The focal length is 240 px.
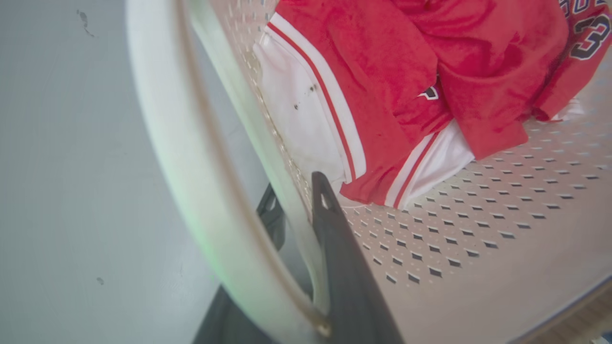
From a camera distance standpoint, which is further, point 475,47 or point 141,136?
point 141,136

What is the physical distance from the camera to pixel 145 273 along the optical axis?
0.757 feet

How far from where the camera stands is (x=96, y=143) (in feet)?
0.69

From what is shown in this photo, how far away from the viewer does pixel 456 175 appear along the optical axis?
0.21 metres

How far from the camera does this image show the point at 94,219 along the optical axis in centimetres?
21.9

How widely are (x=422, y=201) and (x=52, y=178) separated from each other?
0.35 metres

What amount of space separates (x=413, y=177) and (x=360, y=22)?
5.65 inches

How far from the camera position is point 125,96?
208 mm

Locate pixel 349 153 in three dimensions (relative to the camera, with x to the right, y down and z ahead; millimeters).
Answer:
(40, -10, 210)

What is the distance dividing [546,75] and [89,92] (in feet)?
1.30

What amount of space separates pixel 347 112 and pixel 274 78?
0.223ft

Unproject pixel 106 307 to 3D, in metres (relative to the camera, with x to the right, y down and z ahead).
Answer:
(-0.206, 0.148, 0.231)

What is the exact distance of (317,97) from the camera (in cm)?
20.4

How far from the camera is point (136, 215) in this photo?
0.732ft

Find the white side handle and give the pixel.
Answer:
[163, 143]

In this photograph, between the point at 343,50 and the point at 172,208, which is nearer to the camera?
the point at 343,50

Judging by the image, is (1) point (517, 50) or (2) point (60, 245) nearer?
(1) point (517, 50)

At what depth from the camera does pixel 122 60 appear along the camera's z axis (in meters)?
0.20
